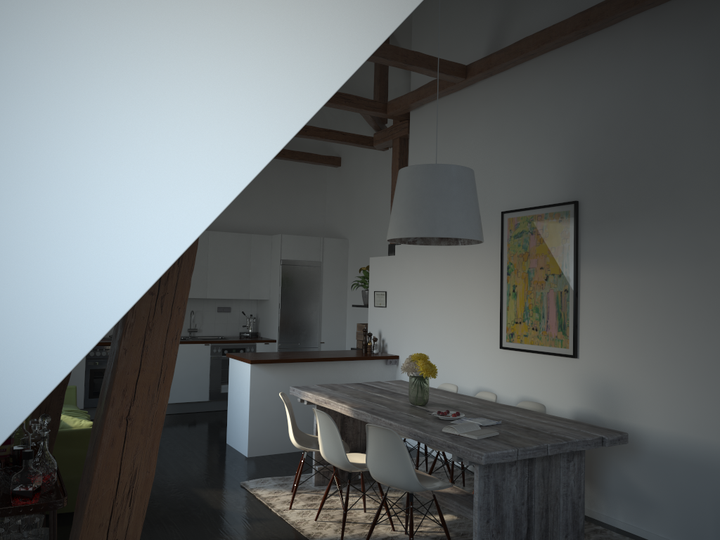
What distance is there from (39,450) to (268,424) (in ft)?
11.2

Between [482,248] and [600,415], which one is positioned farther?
[482,248]

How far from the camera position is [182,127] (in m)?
1.16

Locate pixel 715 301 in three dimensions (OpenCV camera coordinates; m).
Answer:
(2.16, 0.19, 3.79)

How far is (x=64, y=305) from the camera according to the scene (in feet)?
3.45

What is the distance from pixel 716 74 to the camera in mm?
3841

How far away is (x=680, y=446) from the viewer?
394 centimetres

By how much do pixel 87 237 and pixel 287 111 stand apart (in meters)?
0.46

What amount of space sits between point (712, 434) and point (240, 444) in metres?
4.07

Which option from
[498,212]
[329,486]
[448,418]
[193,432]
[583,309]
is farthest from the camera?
[193,432]

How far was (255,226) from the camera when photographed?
30.1 feet

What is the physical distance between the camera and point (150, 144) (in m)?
1.13

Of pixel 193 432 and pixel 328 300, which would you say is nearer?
pixel 193 432

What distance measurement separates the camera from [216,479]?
515 cm

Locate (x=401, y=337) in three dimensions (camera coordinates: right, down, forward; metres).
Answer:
(0.44, 0.72, 6.69)

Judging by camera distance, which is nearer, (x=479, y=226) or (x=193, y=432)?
(x=479, y=226)

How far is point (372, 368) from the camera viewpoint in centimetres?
659

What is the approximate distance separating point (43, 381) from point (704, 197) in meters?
3.95

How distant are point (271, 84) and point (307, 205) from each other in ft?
27.6

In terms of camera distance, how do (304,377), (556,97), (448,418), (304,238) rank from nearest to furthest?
(448,418), (556,97), (304,377), (304,238)

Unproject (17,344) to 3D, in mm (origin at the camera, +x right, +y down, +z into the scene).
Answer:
(-557, 121, 1014)

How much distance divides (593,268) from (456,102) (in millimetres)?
2312

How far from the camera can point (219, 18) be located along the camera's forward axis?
1.20 metres
